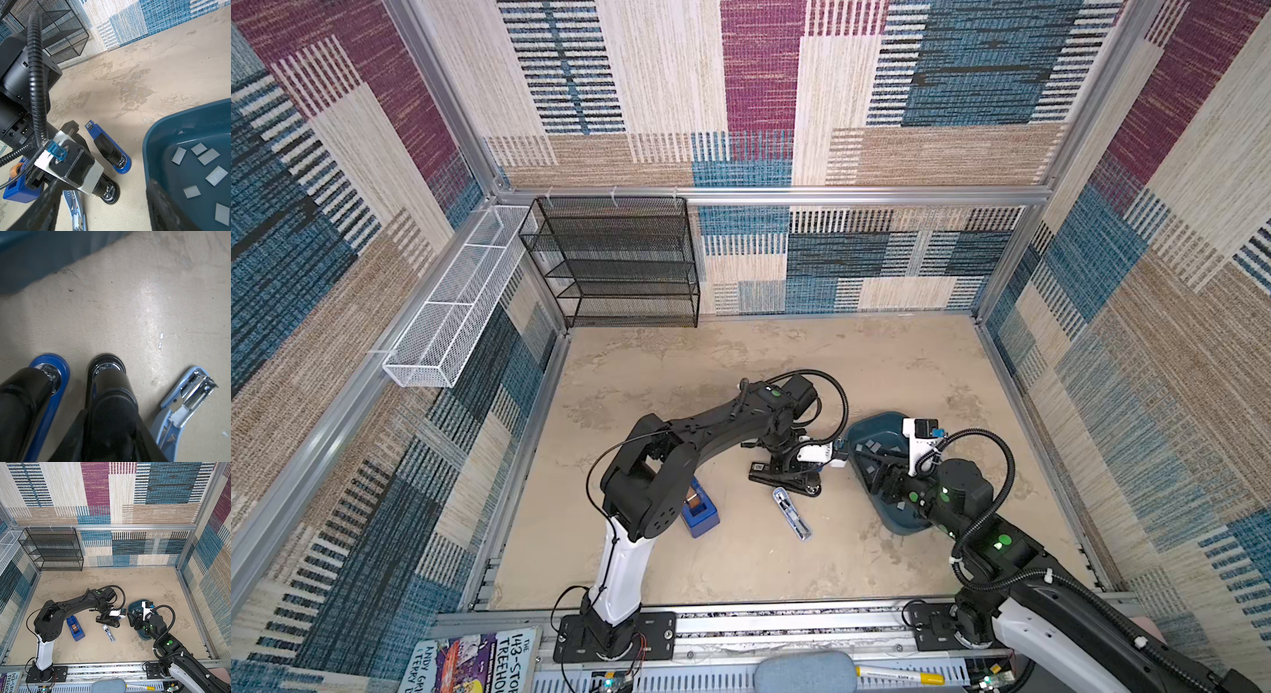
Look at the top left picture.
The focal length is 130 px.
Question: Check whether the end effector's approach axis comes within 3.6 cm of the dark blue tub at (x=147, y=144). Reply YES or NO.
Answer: NO

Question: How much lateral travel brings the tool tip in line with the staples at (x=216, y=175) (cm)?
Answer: right by 15.6

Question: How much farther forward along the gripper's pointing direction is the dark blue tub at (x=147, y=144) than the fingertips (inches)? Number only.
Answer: 3.6

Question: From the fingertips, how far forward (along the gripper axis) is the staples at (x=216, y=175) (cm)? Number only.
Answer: 5.9

